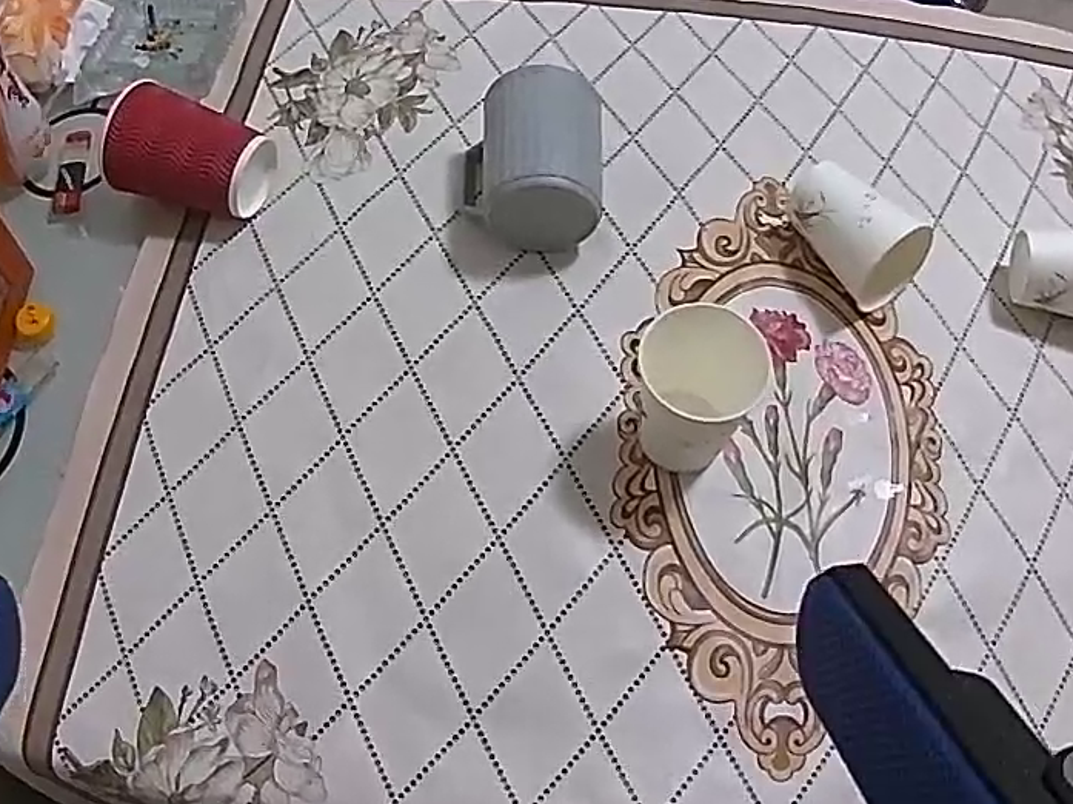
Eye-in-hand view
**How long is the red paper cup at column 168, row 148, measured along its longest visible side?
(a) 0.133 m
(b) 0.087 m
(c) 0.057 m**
a

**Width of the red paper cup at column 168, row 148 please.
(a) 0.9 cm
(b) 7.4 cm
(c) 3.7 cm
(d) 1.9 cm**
b

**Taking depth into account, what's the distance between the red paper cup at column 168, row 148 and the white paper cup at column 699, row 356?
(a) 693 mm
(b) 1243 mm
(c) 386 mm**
c

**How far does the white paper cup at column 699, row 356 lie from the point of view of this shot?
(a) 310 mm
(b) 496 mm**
b

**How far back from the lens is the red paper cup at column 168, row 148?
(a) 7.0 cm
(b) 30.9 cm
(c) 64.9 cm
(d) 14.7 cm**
c

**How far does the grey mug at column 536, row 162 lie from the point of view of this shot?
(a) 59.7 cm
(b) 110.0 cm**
a

